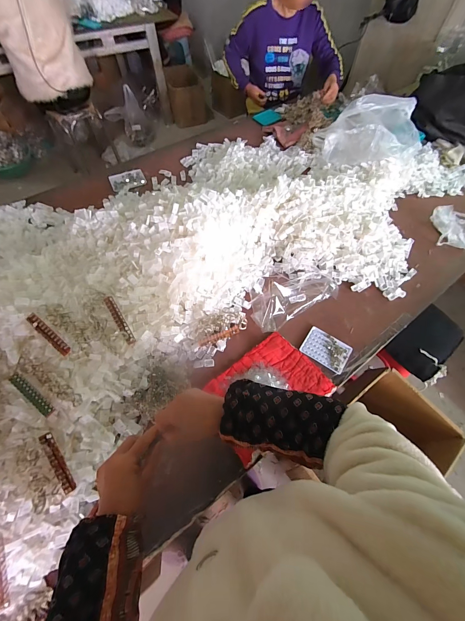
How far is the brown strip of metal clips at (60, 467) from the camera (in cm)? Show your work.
Edge pixels: (44, 433), (71, 492)
Physical span ≈ 12.7 cm
Span in pixels = √((71 - 44)² + (492 - 433)²) = 65 px
Focal length ≈ 270 px
Depth = focal length · physical span / span in pixels = 270 · 12.7 / 65 = 52.8 cm
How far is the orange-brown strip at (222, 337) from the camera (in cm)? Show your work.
Edge pixels: (199, 345), (239, 327)
Physical span ≈ 12.5 cm
Span in pixels = √((239 - 199)² + (345 - 327)²) = 44 px
Depth = focal length · physical span / span in pixels = 270 · 12.5 / 44 = 76.7 cm
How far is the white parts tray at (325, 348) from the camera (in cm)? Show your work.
Edge pixels: (304, 339), (347, 363)
Physical span ≈ 14.3 cm
Span in pixels = √((347 - 304)² + (363 - 339)²) = 49 px
Depth = focal length · physical span / span in pixels = 270 · 14.3 / 49 = 78.8 cm
